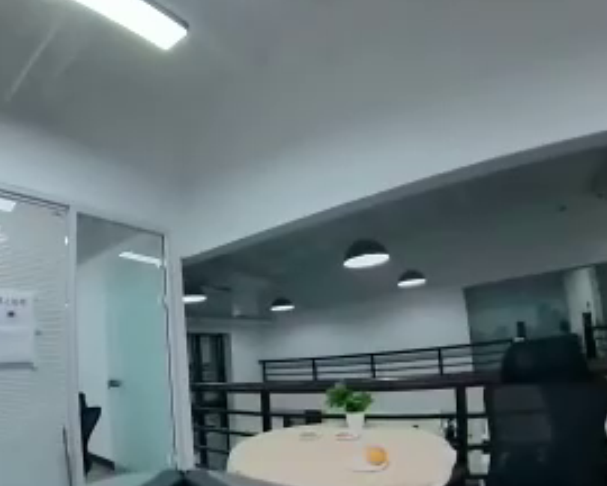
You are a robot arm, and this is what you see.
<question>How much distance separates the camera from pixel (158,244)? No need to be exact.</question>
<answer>284 cm</answer>
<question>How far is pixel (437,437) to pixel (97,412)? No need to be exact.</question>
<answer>218 cm</answer>
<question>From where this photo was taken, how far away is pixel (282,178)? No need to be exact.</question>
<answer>268 cm</answer>
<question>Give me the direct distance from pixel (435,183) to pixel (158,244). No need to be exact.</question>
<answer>221 cm</answer>
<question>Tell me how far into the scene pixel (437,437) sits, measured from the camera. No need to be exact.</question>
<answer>151 cm</answer>
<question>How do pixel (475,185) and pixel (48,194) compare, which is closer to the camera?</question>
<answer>pixel (48,194)</answer>
